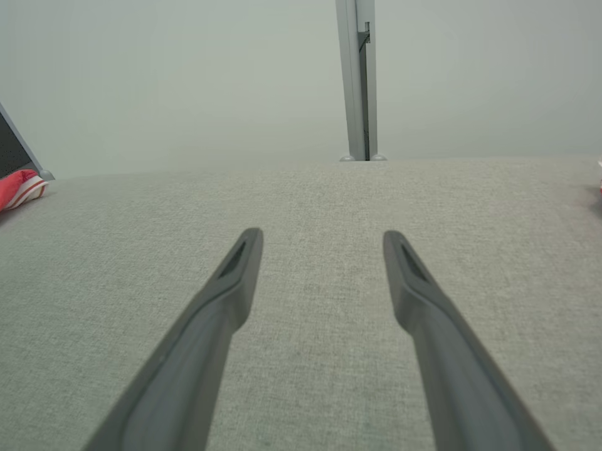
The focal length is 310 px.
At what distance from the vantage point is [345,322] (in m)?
0.19

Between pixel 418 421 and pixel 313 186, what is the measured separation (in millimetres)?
249

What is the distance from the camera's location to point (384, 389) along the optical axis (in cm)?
15.3

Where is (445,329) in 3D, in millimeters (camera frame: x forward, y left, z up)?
(68, -33, -24)

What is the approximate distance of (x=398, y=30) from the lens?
0.52 meters

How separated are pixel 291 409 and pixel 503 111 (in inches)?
24.91

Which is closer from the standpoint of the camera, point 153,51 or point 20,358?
point 20,358

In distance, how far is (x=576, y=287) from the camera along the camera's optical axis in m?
0.18

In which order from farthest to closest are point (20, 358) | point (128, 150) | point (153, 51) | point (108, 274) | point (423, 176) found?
point (128, 150) > point (153, 51) > point (423, 176) > point (108, 274) > point (20, 358)

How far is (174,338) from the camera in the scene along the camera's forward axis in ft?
0.23

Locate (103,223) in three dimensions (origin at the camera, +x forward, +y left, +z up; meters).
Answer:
(0.351, 0.218, 0.003)

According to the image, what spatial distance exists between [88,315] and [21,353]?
4.6 cm

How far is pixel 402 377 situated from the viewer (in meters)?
0.16

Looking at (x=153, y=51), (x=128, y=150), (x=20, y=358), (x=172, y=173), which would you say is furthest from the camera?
(x=128, y=150)

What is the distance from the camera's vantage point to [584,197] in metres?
0.25

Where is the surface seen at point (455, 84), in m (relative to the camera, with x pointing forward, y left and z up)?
(0.543, -0.290, 0.266)

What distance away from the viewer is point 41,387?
19.6 cm

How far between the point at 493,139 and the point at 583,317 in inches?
20.68

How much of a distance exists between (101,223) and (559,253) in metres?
0.43

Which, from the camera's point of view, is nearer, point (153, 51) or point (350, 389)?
point (350, 389)

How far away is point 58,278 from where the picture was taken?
0.28m

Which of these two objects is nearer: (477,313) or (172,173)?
(477,313)

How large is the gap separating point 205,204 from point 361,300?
219 millimetres
